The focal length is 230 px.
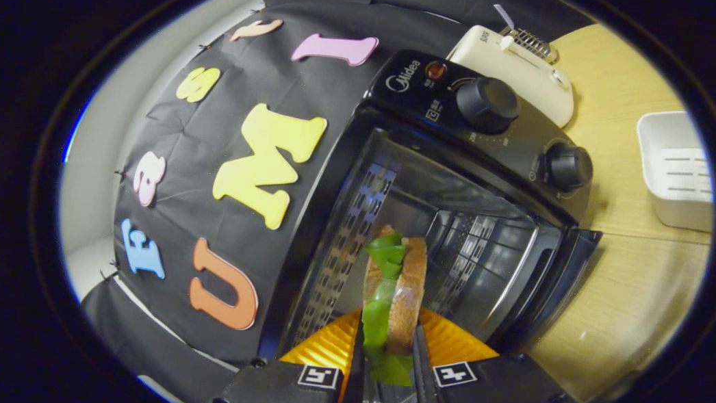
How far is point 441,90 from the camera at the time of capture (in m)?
0.09

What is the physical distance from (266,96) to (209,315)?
821 millimetres

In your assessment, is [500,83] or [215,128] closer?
[500,83]

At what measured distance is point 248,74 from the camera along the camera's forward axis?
0.59 metres

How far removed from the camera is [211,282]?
21.45 inches

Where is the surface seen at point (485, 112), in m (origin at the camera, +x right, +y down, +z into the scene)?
(0.057, -0.049, 0.081)

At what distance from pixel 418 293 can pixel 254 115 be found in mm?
703

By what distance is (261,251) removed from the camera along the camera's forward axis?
0.57 metres

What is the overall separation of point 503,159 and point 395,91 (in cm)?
6.7

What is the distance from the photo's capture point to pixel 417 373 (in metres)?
0.06

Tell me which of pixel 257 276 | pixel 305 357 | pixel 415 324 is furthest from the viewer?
pixel 257 276

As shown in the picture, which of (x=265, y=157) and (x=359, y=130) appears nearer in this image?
(x=359, y=130)

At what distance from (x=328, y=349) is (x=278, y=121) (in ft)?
2.13

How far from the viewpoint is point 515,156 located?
0.309ft

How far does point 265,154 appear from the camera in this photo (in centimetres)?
58.6

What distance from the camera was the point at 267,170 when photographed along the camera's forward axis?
584mm

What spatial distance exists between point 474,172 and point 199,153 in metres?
0.82

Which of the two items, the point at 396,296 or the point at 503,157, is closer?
the point at 503,157

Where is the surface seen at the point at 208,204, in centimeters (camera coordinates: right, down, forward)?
(-48.9, -0.3, 59.7)

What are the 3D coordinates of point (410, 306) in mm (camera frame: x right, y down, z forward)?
(30, 70, 113)

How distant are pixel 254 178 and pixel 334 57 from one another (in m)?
0.49

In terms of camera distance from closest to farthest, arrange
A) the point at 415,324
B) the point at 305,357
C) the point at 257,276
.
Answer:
the point at 305,357 < the point at 415,324 < the point at 257,276

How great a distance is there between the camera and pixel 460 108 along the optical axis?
9.2 centimetres
